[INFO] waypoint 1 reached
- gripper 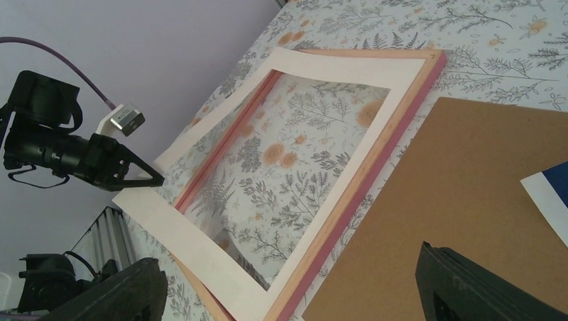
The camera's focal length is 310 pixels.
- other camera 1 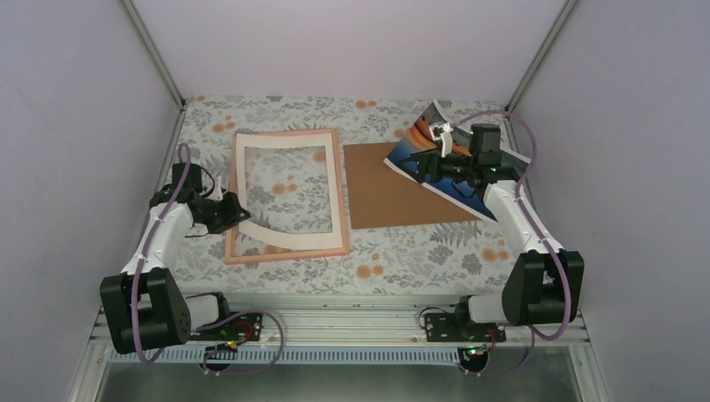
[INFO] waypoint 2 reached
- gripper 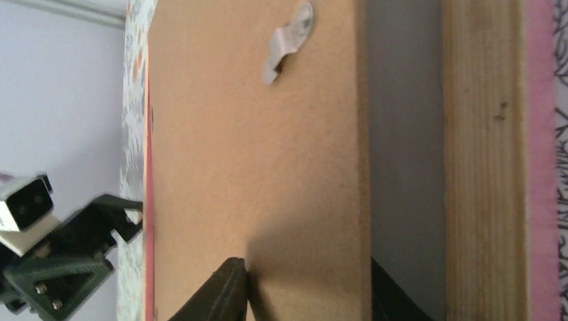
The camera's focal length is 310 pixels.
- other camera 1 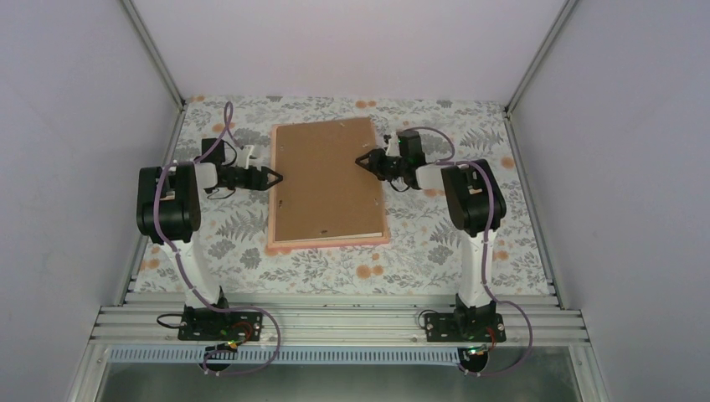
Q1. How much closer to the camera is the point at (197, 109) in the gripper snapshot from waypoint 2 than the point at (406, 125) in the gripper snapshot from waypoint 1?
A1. 21 cm

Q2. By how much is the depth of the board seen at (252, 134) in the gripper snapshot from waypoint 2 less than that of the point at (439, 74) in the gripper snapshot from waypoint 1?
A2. 29 cm

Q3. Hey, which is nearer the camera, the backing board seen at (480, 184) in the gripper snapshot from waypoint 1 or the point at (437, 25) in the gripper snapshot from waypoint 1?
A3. the backing board seen at (480, 184) in the gripper snapshot from waypoint 1

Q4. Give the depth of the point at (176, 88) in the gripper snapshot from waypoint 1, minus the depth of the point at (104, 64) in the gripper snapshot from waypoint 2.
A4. 16 cm

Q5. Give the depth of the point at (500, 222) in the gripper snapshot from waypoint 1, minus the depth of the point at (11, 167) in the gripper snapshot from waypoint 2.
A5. -28 cm

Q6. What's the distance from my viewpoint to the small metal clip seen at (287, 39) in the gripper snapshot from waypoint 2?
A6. 8 cm

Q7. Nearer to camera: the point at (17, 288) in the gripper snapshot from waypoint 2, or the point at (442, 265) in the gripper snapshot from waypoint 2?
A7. the point at (442, 265) in the gripper snapshot from waypoint 2

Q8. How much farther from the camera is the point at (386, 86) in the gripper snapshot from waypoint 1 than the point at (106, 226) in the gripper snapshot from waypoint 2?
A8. 6 cm

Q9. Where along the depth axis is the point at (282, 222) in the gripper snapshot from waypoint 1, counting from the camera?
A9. 42 cm

